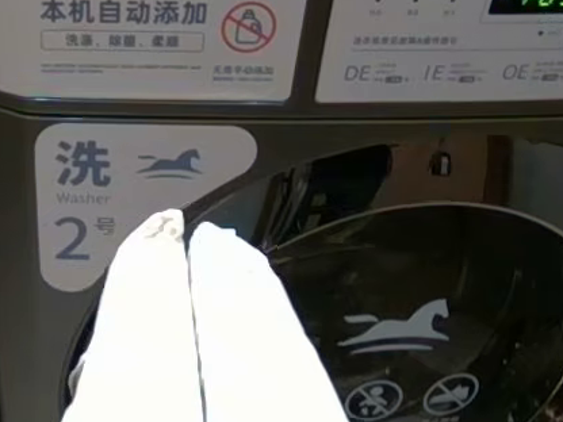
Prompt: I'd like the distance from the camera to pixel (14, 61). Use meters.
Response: 0.550 meters

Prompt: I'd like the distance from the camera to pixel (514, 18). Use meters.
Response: 0.595 meters

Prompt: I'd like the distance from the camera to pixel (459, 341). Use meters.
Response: 0.813 meters

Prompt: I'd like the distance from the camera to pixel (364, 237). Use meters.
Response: 0.712 meters

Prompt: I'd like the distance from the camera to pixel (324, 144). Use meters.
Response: 0.626 meters

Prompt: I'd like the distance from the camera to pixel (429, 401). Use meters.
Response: 0.851 meters

